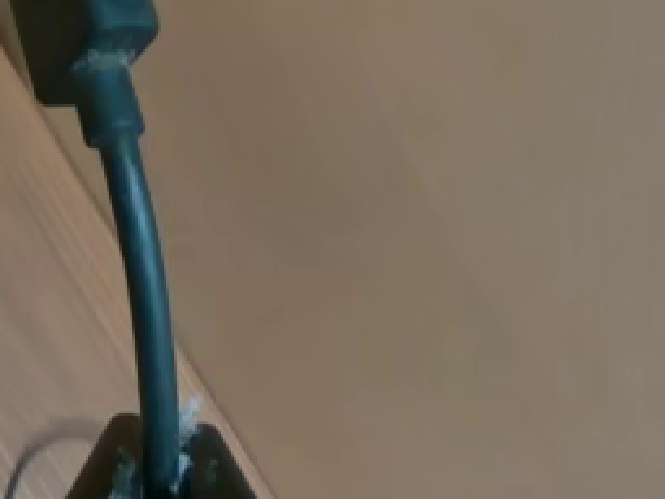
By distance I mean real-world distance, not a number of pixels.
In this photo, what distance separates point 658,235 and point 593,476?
0.139 meters

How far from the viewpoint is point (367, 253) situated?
0.494 m

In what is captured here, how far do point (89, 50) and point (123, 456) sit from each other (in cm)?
4.2

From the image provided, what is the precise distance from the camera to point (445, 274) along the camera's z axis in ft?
1.543

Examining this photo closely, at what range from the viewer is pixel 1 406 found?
0.519m

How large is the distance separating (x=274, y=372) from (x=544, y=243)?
0.217 m

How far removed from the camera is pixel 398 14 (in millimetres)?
425

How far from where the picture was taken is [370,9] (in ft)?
1.419

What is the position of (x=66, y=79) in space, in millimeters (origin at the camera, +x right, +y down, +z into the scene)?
(-30, -19, 90)

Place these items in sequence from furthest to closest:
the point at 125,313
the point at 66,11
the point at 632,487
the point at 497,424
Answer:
the point at 125,313 → the point at 497,424 → the point at 632,487 → the point at 66,11

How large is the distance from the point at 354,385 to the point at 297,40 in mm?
214

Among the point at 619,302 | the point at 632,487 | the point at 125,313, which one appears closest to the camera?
the point at 619,302

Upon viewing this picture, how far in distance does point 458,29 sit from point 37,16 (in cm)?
34.2

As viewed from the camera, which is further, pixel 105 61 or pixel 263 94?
pixel 263 94

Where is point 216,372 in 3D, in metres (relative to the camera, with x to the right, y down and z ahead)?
(-0.084, 0.087, 0.606)

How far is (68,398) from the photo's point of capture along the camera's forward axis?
21.75 inches

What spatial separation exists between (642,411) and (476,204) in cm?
12.2

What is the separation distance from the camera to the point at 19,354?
1.772ft

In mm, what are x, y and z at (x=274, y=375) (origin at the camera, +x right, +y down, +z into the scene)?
(-41, 83, 574)

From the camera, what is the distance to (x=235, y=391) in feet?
1.976

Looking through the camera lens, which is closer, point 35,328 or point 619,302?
point 619,302

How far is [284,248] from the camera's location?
1.735 ft
